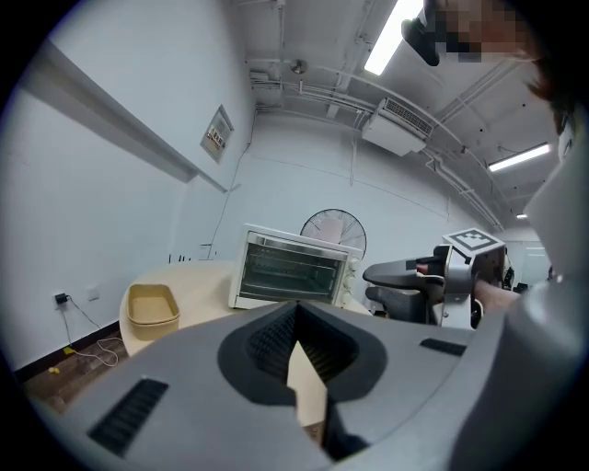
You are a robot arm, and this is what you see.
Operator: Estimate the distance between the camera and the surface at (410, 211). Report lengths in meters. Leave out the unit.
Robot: 2.05
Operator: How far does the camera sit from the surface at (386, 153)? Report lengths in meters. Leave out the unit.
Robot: 2.02
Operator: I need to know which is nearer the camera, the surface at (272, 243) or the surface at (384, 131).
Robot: surface at (272, 243)
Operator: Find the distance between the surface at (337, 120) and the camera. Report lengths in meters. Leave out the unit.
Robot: 1.90
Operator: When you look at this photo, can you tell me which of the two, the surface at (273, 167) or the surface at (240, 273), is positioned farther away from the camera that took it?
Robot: surface at (273, 167)
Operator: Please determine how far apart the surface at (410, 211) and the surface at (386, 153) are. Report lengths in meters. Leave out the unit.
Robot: 1.14
